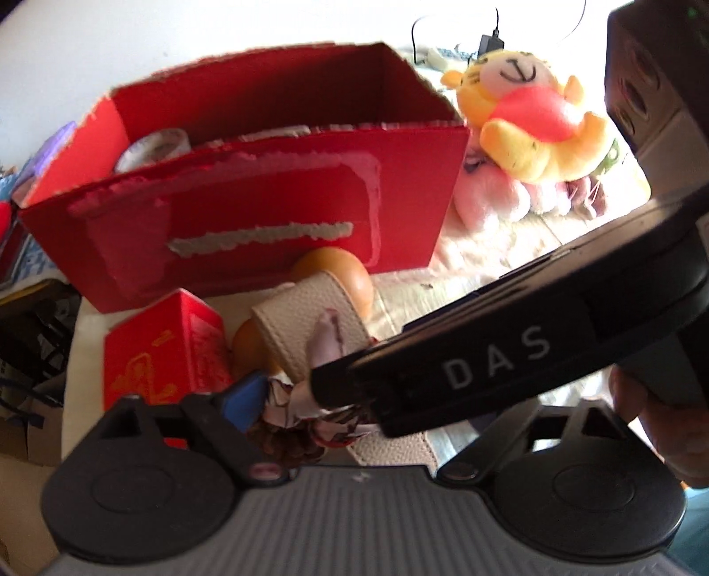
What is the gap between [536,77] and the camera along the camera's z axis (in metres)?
0.229

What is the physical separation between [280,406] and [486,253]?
22.7 centimetres

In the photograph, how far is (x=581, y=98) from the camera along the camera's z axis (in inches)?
8.82

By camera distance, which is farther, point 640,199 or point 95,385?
point 640,199

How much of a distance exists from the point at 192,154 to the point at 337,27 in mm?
606

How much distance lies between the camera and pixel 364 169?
6.77 inches

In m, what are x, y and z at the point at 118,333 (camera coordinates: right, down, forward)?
(-0.160, 0.024, 0.168)

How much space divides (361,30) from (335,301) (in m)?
0.666

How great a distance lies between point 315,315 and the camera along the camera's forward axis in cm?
14.7

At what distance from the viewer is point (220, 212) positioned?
172 mm

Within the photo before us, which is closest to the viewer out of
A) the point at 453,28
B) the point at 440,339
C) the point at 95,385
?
the point at 440,339

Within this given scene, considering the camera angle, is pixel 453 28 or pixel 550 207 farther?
pixel 453 28

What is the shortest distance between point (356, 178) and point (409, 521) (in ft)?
0.548

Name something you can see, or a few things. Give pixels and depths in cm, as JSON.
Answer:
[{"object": "dark pine cone", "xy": [288, 438], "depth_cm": 15.8}, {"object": "yellow plush tiger", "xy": [528, 128], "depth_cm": 23.0}]

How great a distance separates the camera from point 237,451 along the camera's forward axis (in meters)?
0.066

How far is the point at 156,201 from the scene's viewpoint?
15.1cm

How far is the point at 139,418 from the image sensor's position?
0.068 metres

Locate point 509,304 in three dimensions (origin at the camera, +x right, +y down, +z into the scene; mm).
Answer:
(26, 2, 56)
